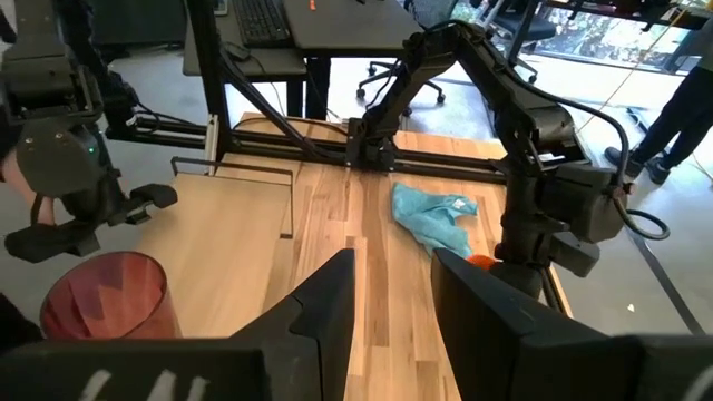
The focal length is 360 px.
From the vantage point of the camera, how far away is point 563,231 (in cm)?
44.0

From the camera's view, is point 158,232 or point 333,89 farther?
point 333,89

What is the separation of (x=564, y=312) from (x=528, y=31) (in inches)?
125.50

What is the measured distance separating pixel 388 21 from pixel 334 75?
1.856 m

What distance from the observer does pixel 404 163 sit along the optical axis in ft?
3.087

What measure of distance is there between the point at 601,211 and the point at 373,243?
1.434 ft

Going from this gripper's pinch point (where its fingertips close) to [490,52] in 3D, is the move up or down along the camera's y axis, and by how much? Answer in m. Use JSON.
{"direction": "up", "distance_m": 0.227}

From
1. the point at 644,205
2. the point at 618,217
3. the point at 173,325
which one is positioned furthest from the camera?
the point at 644,205

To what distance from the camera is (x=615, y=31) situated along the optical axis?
11.857 feet

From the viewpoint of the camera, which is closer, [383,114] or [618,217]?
[618,217]

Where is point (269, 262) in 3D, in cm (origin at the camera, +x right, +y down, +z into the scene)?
(-13.5, 8.7, 52.2)

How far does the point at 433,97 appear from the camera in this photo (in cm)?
315.2

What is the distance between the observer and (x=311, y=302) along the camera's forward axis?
2.80 inches

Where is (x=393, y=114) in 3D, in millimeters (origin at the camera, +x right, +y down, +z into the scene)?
(67, -189, 778)

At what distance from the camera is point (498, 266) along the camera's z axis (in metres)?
0.490

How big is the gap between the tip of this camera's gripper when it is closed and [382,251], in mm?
643

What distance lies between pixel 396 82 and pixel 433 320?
452 millimetres

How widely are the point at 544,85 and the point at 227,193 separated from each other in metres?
3.714

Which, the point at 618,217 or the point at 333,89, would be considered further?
the point at 333,89

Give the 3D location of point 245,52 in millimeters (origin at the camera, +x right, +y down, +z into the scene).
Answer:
(-357, -456, 1097)

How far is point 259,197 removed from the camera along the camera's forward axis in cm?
60.6

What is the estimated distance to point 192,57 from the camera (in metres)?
0.921

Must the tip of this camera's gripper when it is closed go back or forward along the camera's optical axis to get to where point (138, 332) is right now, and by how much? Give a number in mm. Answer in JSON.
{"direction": "forward", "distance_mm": 176}

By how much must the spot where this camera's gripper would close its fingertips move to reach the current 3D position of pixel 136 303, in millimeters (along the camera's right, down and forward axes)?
(-235, 82, 245)

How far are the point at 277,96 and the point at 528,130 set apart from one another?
932mm

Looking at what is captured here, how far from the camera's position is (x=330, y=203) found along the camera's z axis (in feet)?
2.699

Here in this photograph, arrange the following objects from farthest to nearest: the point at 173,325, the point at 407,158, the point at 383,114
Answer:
the point at 407,158 > the point at 383,114 > the point at 173,325
